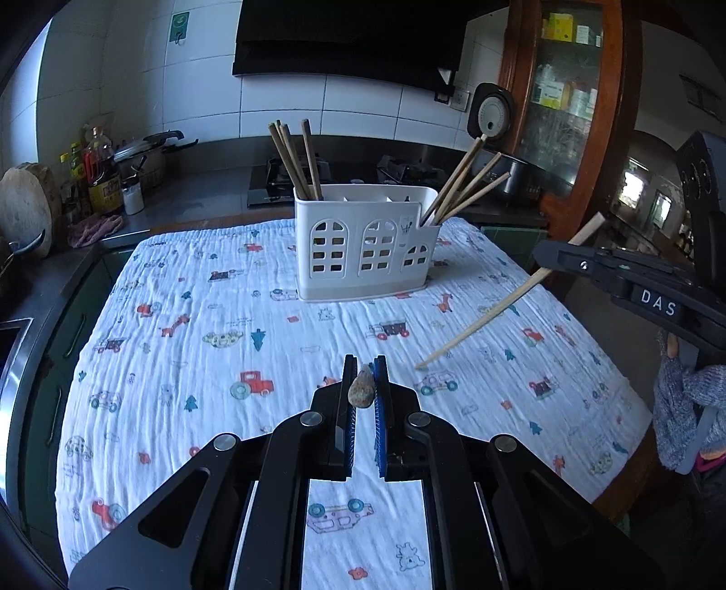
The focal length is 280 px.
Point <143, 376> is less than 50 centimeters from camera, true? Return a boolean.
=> True
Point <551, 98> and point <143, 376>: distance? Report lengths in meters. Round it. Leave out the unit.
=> 1.59
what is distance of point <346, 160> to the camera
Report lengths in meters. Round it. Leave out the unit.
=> 1.09
